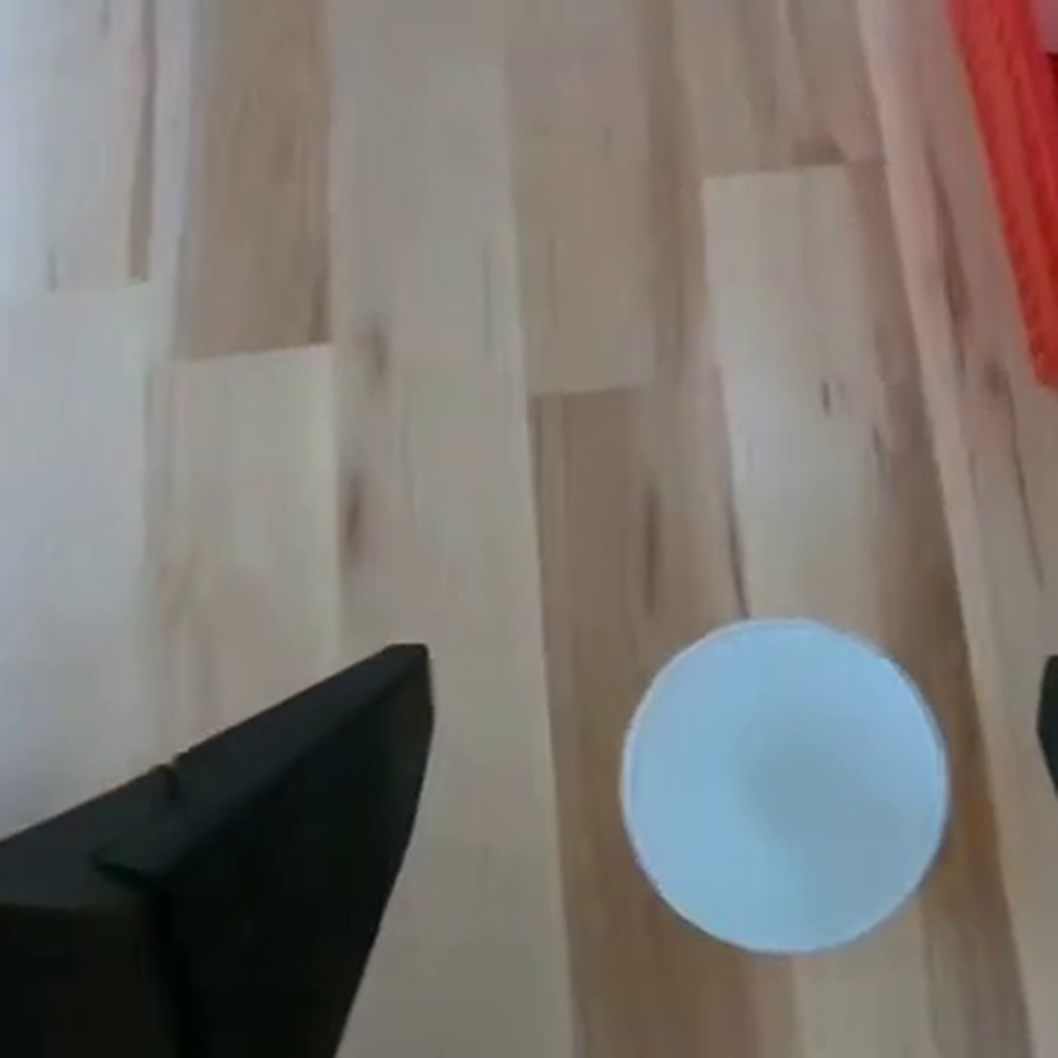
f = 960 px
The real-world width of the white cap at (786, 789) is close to 1.7 in.
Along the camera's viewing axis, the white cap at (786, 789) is 5.1 in out.
